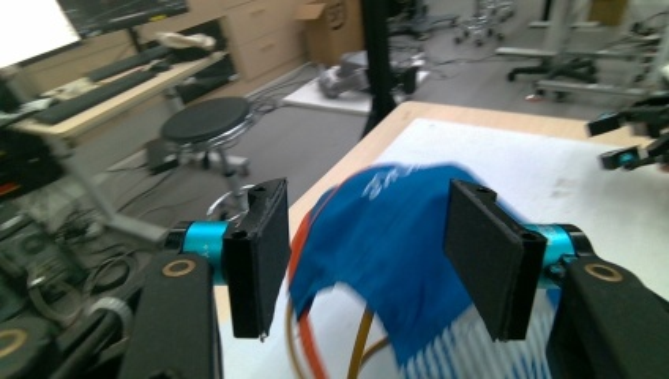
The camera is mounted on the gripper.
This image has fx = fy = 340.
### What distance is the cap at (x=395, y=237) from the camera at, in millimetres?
135

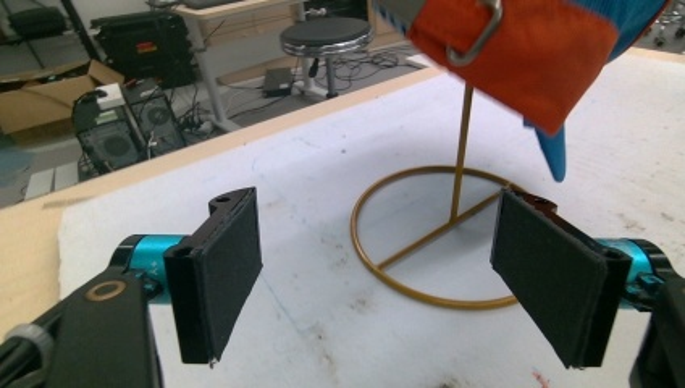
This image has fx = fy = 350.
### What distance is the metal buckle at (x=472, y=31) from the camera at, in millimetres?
116

